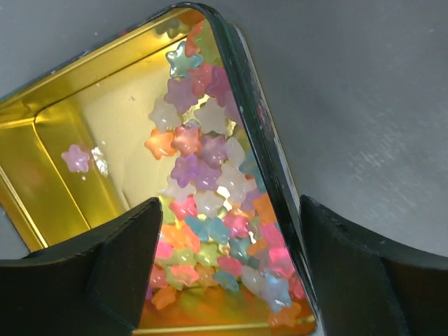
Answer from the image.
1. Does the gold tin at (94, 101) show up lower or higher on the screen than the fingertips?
Higher.
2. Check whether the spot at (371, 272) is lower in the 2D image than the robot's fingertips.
Yes.
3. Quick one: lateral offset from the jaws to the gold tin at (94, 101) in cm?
Left: 9.1 cm.
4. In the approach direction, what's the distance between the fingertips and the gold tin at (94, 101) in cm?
6.8 cm.
